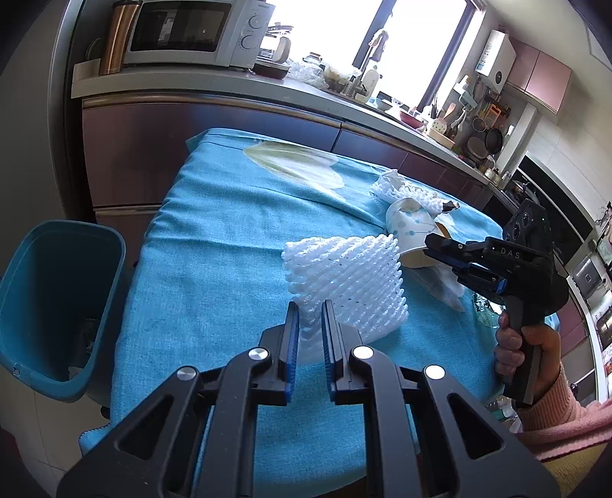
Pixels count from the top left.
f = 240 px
* **closest between the spot at (x=130, y=191) and the kitchen counter near (x=229, y=84):** The kitchen counter near (x=229, y=84).
* **the blue-clothed table near (x=214, y=249) vs the spot at (x=456, y=186) closest:** The blue-clothed table near (x=214, y=249).
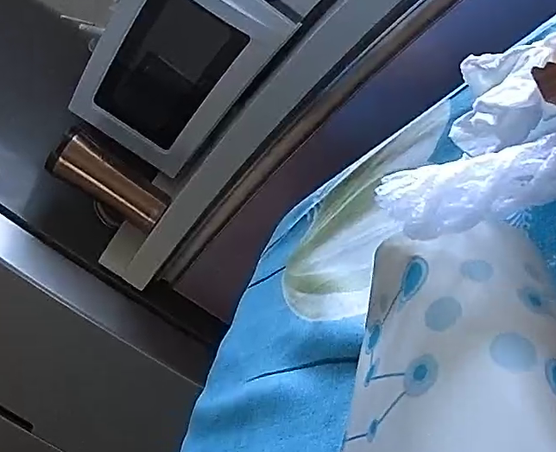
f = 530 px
* **closest between the spot at (x=285, y=394) and the tipped white paper cup near (x=467, y=389):** The tipped white paper cup near (x=467, y=389).
* **the spot at (x=378, y=30) vs the spot at (x=211, y=270) closest:** The spot at (x=378, y=30).
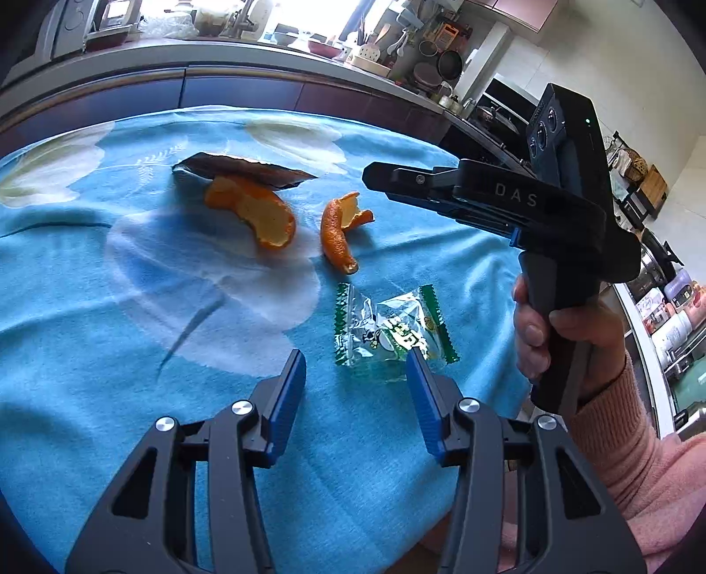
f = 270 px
* **closest between the spot at (x=372, y=171) and the smaller curled peel near (x=338, y=234):** The spot at (x=372, y=171).
* **the brown foil wrapper near (x=238, y=170) vs the spot at (x=201, y=397) closest:** The spot at (x=201, y=397).
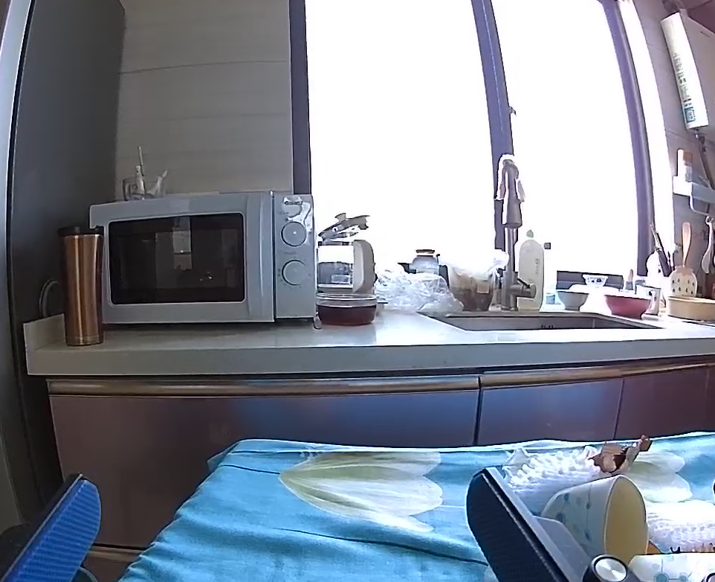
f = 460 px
* **closest between the spot at (x=444, y=205) and the spot at (x=616, y=327):** The spot at (x=616, y=327).
* **the spot at (x=286, y=237) vs the spot at (x=178, y=435) closest:** The spot at (x=178, y=435).
